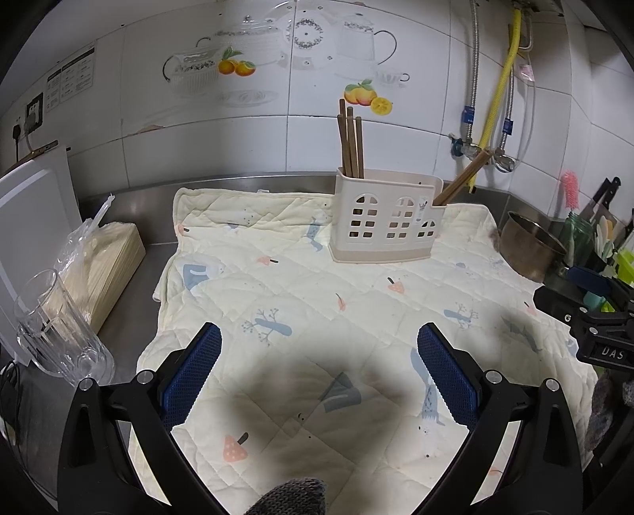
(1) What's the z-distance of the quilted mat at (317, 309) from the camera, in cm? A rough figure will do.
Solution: Approximately 31 cm
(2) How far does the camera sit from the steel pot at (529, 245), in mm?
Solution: Approximately 360 mm
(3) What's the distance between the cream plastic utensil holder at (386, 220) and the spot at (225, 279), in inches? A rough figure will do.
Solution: Approximately 10 in
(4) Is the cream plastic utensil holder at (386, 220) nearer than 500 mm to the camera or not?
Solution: Yes
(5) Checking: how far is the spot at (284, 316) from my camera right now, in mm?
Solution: Approximately 294 mm
